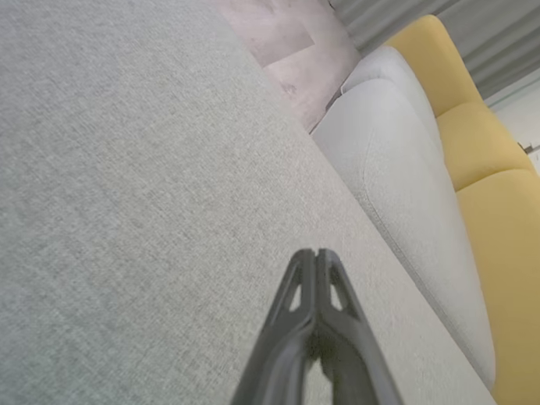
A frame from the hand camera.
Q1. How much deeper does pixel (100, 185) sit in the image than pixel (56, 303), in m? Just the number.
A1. 0.03

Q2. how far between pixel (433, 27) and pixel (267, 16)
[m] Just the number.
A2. 1.35

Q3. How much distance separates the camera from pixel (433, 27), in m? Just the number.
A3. 2.49

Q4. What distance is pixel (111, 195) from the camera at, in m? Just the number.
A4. 0.17

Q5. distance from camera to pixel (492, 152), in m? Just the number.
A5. 1.67

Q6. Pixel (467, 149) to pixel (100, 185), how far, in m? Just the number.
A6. 2.02

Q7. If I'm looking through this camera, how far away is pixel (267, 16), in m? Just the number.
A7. 1.77

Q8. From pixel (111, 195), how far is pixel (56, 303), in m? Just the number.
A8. 0.05

